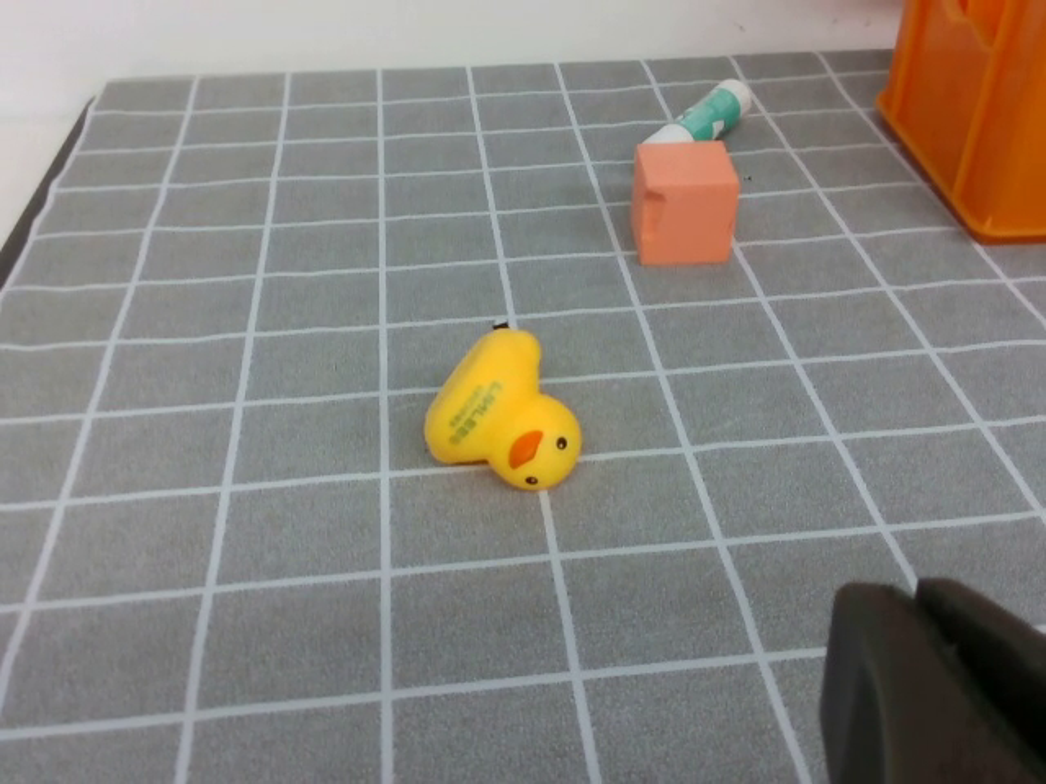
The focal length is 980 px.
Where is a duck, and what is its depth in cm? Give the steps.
Position in the image: (492, 415)
Endpoints: (445, 383), (578, 428)
Size in the image = √((578 − 445)² + (428 − 383)²) = 140 px
Actual size ≈ 4.3 cm
Depth = focal length × actual size ÷ size in the image = 980 × 4.3 ÷ 140 = 30.1 cm
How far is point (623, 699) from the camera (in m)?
0.254
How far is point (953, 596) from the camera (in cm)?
10.5
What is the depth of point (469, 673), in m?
0.259
